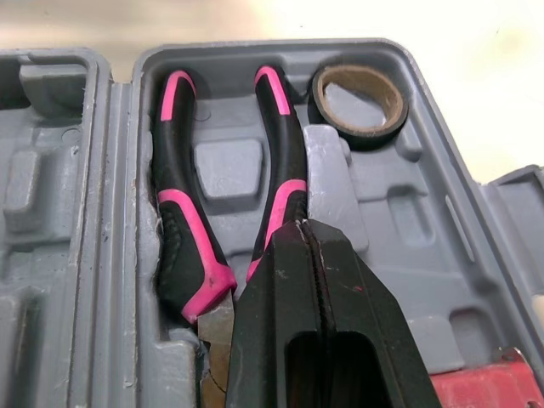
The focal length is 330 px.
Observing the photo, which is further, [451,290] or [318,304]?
[451,290]

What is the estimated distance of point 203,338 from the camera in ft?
0.31

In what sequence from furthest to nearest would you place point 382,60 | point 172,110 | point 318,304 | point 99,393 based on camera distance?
point 382,60 > point 172,110 > point 99,393 > point 318,304

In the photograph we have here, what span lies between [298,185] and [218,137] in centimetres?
4.1

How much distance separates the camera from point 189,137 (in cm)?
13.0

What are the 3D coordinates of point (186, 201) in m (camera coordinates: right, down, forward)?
(-0.028, 0.000, 0.110)

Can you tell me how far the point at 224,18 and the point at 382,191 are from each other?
0.409ft

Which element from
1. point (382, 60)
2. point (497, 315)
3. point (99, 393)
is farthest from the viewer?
point (382, 60)

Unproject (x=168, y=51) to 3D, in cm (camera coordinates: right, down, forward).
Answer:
(-4.2, -6.1, 13.5)

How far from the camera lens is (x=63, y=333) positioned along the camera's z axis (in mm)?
88

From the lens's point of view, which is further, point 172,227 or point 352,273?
point 172,227

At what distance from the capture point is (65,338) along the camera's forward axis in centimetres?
8.7

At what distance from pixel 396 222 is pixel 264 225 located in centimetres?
4.8

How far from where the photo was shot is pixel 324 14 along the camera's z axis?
0.18m

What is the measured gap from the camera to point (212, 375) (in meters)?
0.09

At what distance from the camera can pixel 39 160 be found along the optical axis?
122mm

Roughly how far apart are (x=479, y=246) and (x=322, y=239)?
0.212ft

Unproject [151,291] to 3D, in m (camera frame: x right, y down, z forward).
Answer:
(-0.036, 0.027, 0.100)

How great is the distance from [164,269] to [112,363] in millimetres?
28

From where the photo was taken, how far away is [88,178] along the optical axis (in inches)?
4.31

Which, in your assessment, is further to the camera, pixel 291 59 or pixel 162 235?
pixel 291 59

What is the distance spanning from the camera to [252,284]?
0.07 metres

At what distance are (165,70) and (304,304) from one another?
11.7cm
